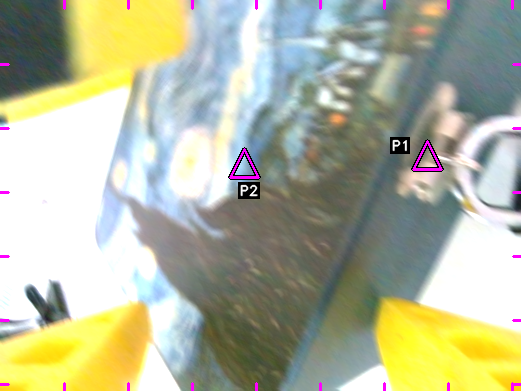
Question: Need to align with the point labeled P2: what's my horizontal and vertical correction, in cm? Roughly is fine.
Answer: 0 centimeters to the left, then 4 centimeters up.

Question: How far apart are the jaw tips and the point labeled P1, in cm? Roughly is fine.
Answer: ~6 centimeters.

